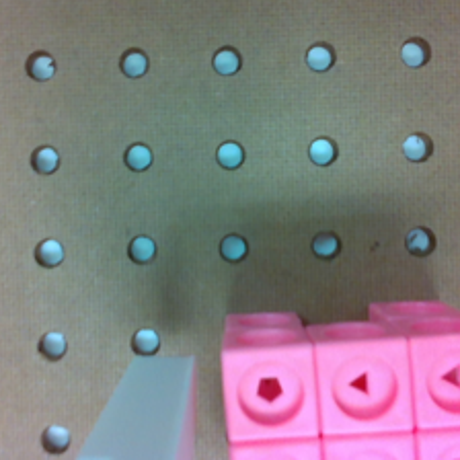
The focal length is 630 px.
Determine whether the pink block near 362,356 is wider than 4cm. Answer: no
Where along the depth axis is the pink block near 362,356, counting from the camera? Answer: about 13.2cm
